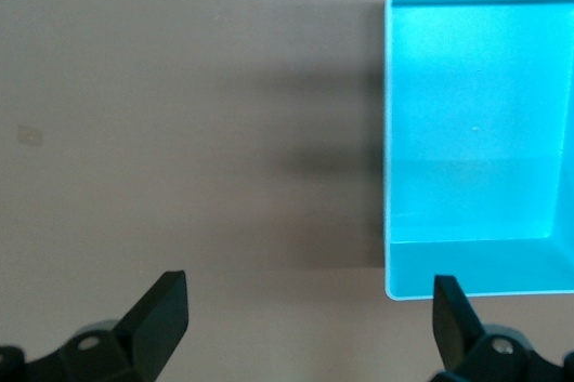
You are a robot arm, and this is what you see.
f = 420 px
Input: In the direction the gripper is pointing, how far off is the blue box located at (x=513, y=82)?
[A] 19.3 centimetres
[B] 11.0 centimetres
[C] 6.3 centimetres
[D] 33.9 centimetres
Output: [D]
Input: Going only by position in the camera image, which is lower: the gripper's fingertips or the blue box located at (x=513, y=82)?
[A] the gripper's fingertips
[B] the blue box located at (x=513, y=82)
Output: [A]
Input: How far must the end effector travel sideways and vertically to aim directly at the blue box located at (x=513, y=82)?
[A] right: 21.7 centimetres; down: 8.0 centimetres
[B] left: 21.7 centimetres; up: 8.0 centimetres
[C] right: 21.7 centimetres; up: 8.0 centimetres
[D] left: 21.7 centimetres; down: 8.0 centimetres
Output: [C]
